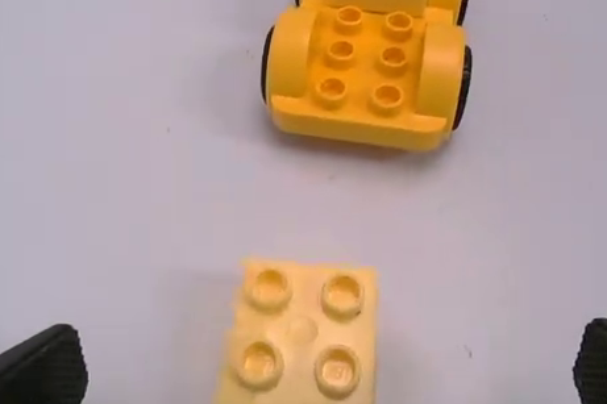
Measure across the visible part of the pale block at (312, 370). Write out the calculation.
Real size ≈ 3.1 cm
Edge pixels: (221, 367), (376, 373)
Apparent size = √((376 - 221)² + (373 - 367)²) = 155 px
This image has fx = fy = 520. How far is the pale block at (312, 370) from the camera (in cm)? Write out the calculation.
Distance = focal length · real size / apparent size = 520 · 3.1 / 155 = 10.4 cm
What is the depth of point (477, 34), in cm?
19.5
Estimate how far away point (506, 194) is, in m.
0.15
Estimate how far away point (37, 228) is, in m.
0.15
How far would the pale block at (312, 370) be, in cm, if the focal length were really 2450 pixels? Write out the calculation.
Distance = focal length · real size / apparent size = 2450 · 3.1 / 155 = 49.0 cm
